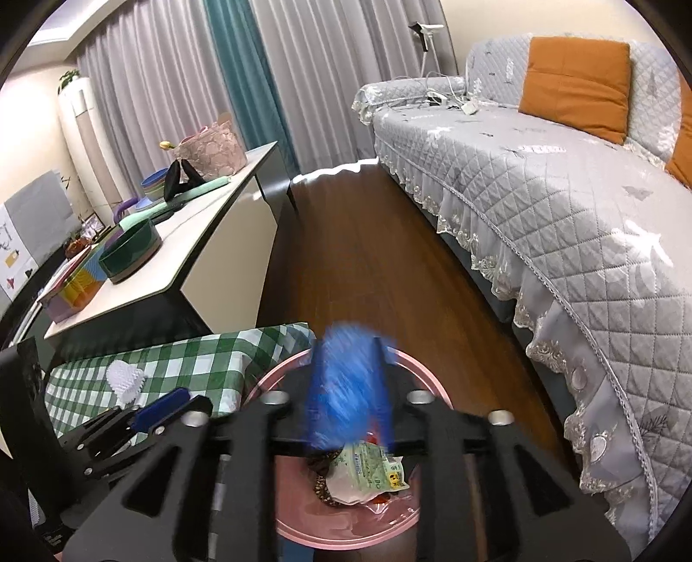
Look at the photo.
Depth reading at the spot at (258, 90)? 143.0 centimetres
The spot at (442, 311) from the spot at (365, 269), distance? 31.3 centimetres
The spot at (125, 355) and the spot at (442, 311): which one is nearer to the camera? the spot at (125, 355)
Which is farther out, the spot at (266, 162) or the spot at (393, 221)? the spot at (393, 221)
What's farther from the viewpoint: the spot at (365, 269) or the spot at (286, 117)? the spot at (286, 117)
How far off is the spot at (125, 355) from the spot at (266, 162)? 82.0 centimetres
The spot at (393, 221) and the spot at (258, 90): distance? 141.5 centimetres
